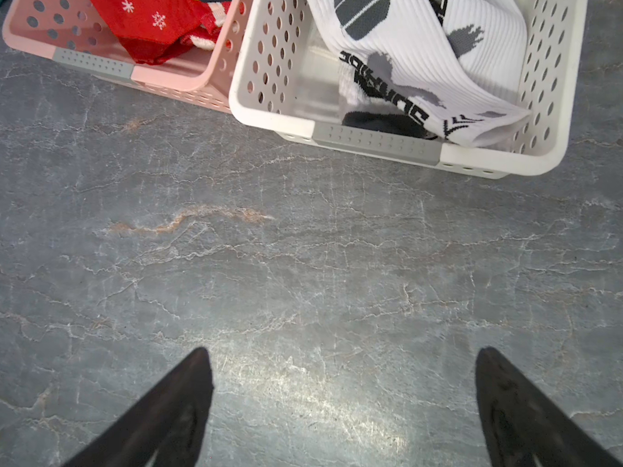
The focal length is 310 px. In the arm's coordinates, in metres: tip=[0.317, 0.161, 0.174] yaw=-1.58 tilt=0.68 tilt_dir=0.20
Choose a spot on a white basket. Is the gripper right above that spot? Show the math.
White basket: pixel (286, 79)
Where the gripper would land: (375, 300)
Offset right in the image ≈ -0.076 m
Offset up in the image ≈ 0.178 m
Image right, in the arm's axes = (cos(yaw), sin(yaw)) = (cos(-1.58), sin(-1.58)) = (-0.009, -1.000)
Image up, in the arm's axes = (-sin(yaw), cos(yaw)) = (1.000, -0.009)
Move = offset right × image right + offset up × image up = -0.076 × (-0.009, -1.000) + 0.178 × (1.000, -0.009) = (0.179, 0.074) m
New position = tip + move = (0.317, 0.161) + (0.179, 0.074) = (0.496, 0.235) m
Distance to move = √(0.179² + 0.074²) = 0.194 m
Lined up (within 0.02 m)? 0.194 ≥ 0.02, so no
